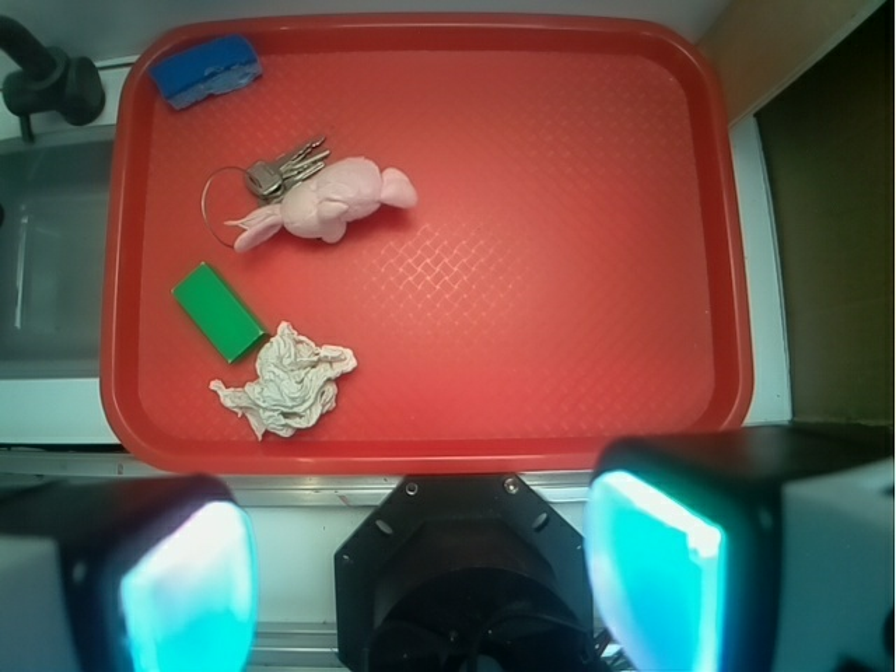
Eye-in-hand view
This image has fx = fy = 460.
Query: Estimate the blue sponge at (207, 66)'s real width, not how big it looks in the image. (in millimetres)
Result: 36 millimetres
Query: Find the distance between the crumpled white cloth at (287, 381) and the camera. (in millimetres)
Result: 284 millimetres
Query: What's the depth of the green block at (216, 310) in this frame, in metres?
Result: 0.291 metres
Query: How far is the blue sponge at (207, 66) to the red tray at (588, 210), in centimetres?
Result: 27.7 centimetres
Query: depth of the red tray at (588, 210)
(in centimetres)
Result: 31.2 centimetres
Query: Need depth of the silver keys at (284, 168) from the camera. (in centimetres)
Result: 30.6 centimetres
